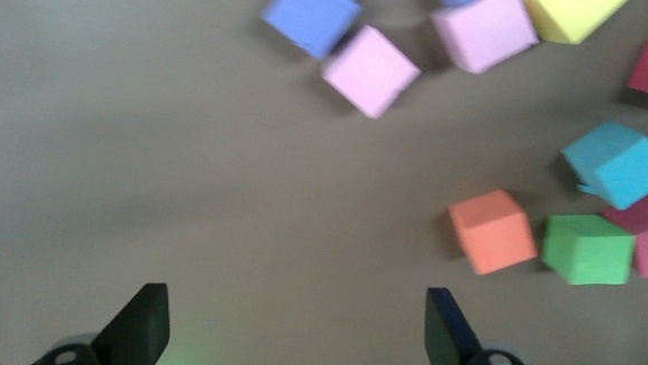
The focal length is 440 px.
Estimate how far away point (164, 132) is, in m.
0.473
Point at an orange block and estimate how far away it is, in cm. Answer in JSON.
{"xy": [491, 224], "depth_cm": 45.3}
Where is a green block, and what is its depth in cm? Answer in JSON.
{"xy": [586, 249], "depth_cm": 46.2}
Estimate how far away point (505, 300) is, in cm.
55.2
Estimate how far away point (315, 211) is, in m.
0.507
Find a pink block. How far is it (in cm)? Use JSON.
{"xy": [488, 31], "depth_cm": 39.1}
